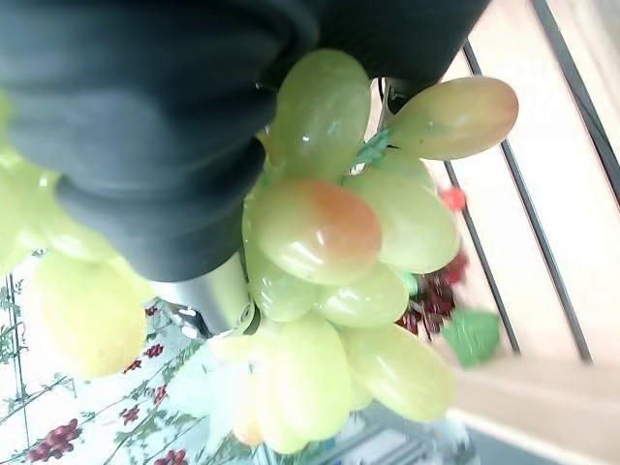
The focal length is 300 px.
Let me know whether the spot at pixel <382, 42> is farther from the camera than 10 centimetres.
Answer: no
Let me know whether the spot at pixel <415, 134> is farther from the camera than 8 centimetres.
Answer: yes
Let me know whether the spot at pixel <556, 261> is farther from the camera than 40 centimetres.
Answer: no
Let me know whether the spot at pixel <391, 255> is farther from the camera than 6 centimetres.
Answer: yes
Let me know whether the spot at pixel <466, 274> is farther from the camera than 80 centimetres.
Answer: no
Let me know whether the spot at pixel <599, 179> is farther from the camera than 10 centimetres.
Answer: yes
